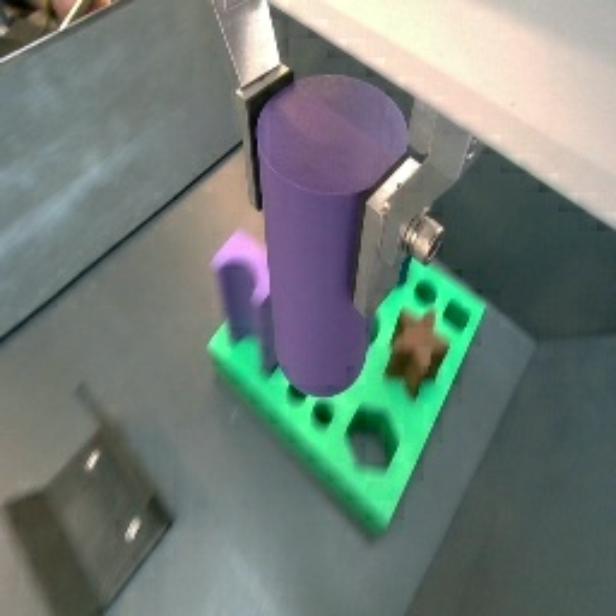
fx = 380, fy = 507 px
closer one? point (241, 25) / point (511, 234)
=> point (241, 25)
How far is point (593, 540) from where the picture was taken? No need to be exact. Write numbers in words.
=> twenty-nine centimetres
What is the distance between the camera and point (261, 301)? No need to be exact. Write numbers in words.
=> thirty-two centimetres
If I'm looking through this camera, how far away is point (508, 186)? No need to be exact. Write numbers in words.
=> forty-three centimetres
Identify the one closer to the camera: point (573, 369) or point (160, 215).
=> point (573, 369)
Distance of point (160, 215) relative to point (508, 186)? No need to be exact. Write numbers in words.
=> forty-seven centimetres
